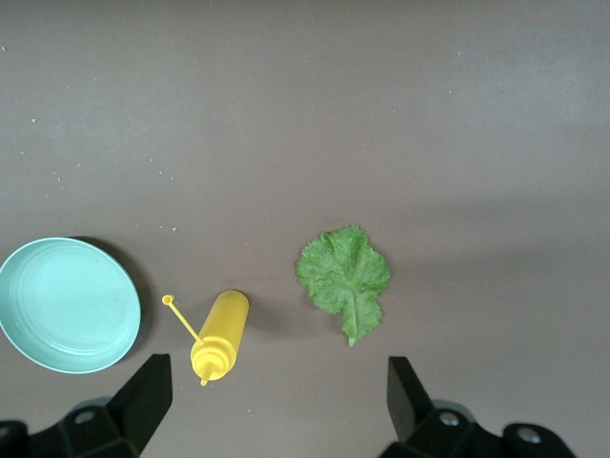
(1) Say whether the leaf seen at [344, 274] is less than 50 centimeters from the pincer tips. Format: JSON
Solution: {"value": true}
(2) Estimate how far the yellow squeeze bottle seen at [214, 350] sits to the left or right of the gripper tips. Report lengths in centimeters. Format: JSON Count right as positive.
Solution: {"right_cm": -8.1}
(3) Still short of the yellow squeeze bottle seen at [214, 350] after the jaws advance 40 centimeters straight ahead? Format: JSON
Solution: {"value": false}
